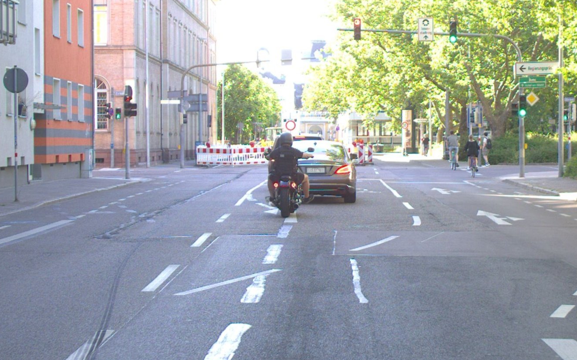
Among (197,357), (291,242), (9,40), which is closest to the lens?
(197,357)

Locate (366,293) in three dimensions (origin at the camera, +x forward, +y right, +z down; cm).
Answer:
(1456, 76, 110)

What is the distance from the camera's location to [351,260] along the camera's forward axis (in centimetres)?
1848

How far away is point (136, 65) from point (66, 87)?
83.2 feet

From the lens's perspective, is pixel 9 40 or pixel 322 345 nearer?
pixel 322 345

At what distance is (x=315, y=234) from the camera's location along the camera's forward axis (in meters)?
23.1

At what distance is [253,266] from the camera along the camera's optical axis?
57.5 feet

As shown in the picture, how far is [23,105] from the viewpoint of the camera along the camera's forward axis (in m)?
43.0

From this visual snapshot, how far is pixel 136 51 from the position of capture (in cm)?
7451

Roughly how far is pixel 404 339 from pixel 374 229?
12.9 m

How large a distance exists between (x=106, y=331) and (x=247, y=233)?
38.1 feet

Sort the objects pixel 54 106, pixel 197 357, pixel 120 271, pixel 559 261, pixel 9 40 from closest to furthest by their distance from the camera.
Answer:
pixel 197 357 < pixel 120 271 < pixel 559 261 < pixel 9 40 < pixel 54 106

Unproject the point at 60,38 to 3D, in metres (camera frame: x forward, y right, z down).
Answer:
(48.31, -7.35, -4.52)

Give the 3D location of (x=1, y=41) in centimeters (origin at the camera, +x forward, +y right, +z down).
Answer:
(3819, -729, -352)

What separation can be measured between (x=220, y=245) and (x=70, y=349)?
32.3 ft

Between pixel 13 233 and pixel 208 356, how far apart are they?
49.7ft

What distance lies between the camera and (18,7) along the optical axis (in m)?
37.0

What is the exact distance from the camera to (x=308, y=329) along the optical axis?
1194 cm

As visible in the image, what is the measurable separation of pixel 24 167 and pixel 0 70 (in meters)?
5.04

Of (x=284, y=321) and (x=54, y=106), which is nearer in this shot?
(x=284, y=321)

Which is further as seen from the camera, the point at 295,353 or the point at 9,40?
the point at 9,40

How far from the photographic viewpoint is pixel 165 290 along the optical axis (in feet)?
48.9

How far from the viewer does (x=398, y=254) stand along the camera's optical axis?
19208 millimetres
